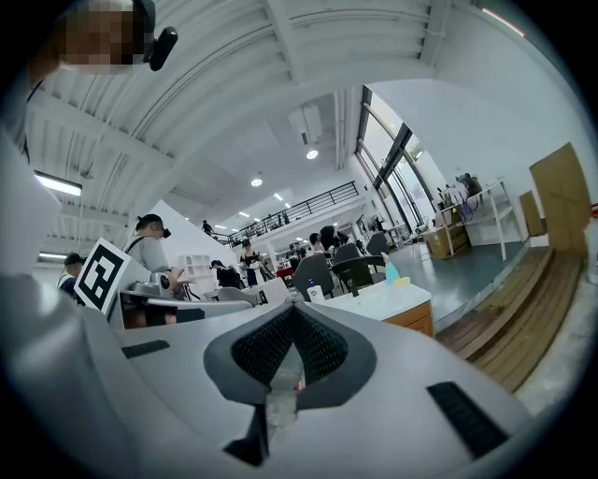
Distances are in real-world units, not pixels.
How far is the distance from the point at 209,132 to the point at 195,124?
0.233 meters

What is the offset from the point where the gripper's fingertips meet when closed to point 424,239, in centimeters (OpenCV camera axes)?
(230.9, 0.7, 191.5)

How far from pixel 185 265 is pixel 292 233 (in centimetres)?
483.8

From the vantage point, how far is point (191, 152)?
1332mm

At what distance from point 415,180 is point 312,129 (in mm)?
3894

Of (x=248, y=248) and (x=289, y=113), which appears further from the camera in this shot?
(x=289, y=113)

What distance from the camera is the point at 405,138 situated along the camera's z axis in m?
2.470

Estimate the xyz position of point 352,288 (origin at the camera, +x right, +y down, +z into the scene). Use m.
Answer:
(0.360, 0.336, 0.832)

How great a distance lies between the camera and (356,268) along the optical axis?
1104 mm

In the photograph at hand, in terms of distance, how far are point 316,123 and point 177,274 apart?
18.950 ft

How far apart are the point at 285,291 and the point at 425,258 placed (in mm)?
2725

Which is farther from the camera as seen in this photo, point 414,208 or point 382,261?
point 414,208

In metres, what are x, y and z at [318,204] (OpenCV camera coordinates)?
(1.115, -1.571, 6.967)

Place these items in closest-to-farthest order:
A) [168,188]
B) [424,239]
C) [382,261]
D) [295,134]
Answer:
[382,261] → [168,188] → [424,239] → [295,134]

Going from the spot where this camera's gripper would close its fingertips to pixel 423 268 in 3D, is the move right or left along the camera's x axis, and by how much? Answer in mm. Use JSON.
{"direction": "right", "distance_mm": 2050}

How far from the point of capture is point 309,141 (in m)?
5.121

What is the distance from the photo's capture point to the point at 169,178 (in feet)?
4.885

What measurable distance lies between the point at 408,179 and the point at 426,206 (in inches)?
34.45

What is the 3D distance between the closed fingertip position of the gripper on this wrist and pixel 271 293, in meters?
1.999

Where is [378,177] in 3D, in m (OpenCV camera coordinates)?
(3.075, -2.165, 4.602)

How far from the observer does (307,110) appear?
3719 millimetres

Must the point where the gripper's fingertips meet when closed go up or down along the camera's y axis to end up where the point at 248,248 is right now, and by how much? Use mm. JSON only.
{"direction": "down", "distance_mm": 206}

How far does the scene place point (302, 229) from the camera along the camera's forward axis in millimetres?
6925

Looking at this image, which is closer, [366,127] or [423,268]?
[423,268]

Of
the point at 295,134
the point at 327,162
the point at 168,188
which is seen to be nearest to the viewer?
the point at 168,188

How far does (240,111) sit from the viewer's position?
45.94 inches

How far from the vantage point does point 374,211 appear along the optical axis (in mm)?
5574
